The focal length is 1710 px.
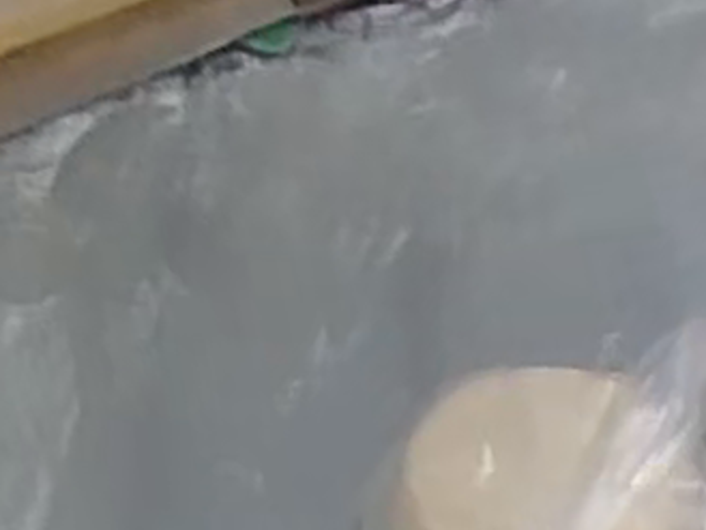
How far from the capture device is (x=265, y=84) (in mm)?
781

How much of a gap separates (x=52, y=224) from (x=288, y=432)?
5.74 inches

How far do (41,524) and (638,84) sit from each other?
340 millimetres

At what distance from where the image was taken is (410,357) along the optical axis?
2.214ft

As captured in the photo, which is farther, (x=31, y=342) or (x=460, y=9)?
(x=460, y=9)

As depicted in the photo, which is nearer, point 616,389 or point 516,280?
point 616,389

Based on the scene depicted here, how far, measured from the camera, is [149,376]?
0.676 metres

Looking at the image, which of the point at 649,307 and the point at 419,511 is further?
the point at 649,307

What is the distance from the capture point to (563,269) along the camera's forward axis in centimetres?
70.8

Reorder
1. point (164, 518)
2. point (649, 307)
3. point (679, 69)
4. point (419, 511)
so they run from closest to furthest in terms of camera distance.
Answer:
point (419, 511)
point (164, 518)
point (649, 307)
point (679, 69)

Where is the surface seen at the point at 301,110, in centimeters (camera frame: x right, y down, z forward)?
(-2.2, -6.8, 76.7)

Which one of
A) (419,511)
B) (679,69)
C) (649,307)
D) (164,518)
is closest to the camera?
(419,511)

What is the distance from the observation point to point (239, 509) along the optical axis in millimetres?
630

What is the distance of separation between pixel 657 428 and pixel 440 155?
8.69 inches

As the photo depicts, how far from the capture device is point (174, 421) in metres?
0.660

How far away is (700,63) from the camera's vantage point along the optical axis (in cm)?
79.4

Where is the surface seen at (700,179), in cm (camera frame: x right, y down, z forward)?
(15.0, -3.7, 73.3)

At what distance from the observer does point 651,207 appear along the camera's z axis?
28.50 inches

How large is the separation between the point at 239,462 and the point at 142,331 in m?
0.077

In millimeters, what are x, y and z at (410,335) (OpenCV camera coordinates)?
(23, 28, 683)

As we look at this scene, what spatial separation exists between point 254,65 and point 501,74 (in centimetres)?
11.3

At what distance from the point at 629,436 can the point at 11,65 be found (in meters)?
0.364

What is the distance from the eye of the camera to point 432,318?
0.688 metres
